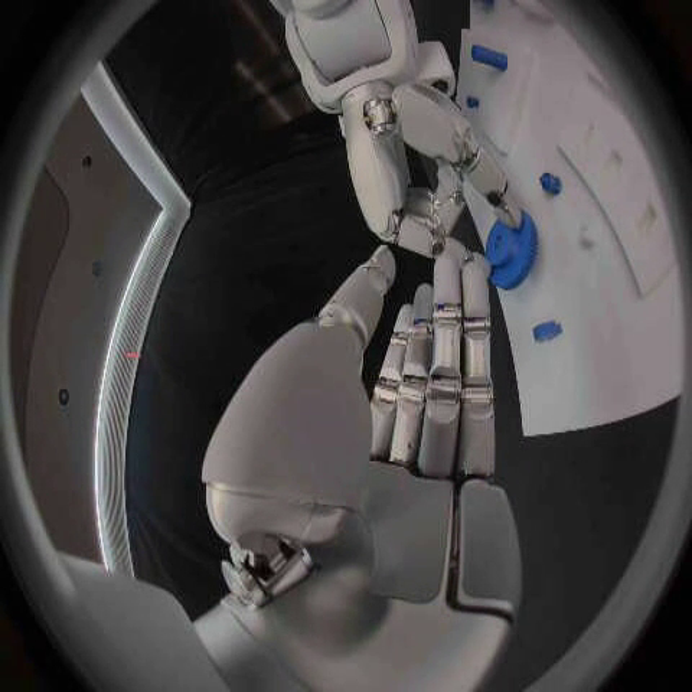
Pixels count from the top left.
### Depth of the spot at pixel [205, 189] from the viewer (inches)?
41.7 inches

### Which one is closer to the lens, the spot at pixel [209, 192] or the spot at pixel [518, 352], in this image?
the spot at pixel [518, 352]

### What's the spatial distance between the spot at pixel [209, 192] and the spot at pixel [205, 189] (inches)?
1.7 inches

